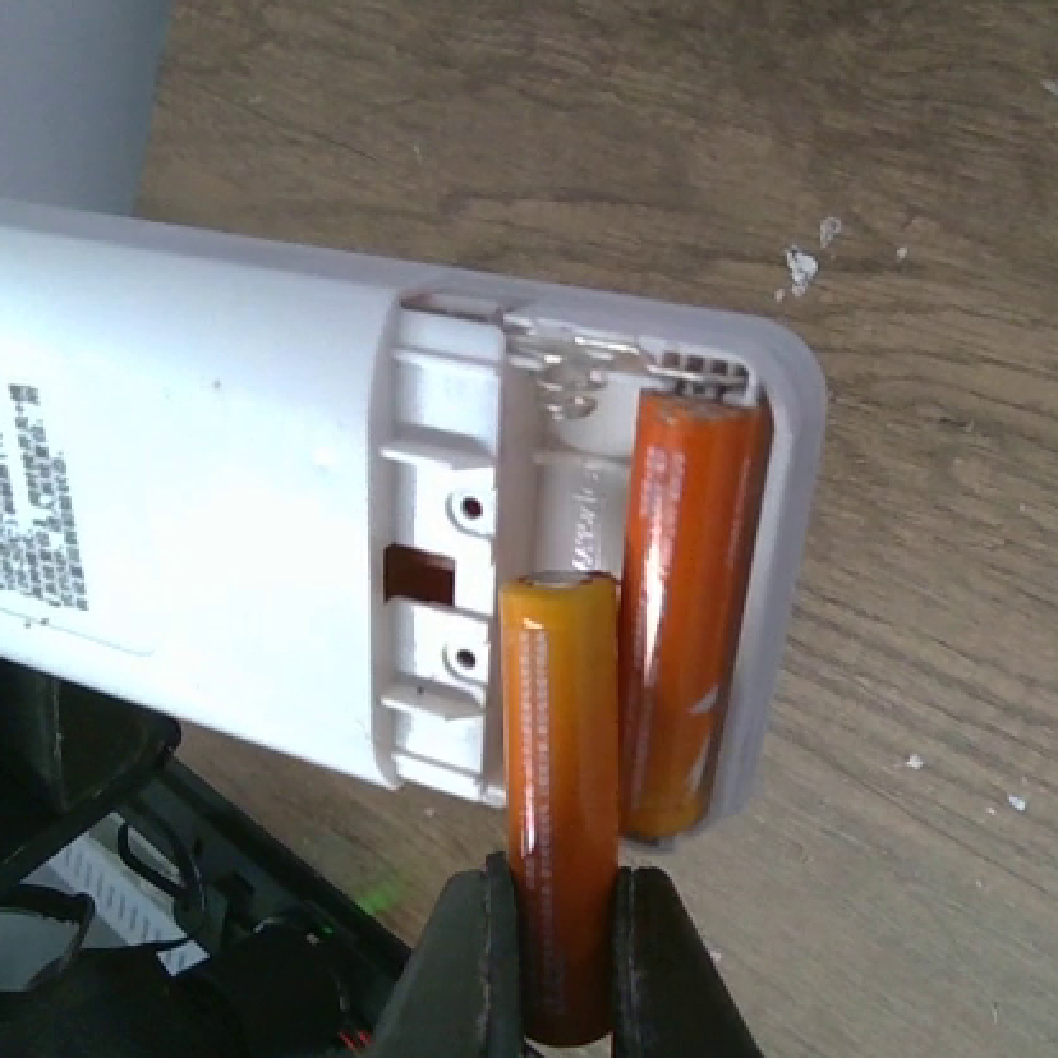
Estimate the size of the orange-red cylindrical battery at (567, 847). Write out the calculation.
Real size ≈ 4.2 cm
Edge pixels: (557, 576), (575, 1043)
Size in the image = sqrt((575 - 557)^2 + (1043 - 576)^2) = 467 px
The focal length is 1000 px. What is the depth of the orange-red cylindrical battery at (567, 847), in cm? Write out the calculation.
Depth = focal length * real size / size in the image = 1000 * 4.2 / 467 = 9.0 cm
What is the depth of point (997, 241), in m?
0.292
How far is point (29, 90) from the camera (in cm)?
49.4
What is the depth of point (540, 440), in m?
0.089
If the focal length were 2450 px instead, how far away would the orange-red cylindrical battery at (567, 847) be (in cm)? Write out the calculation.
Depth = focal length * real size / size in the image = 2450 * 4.2 / 467 = 22.0 cm
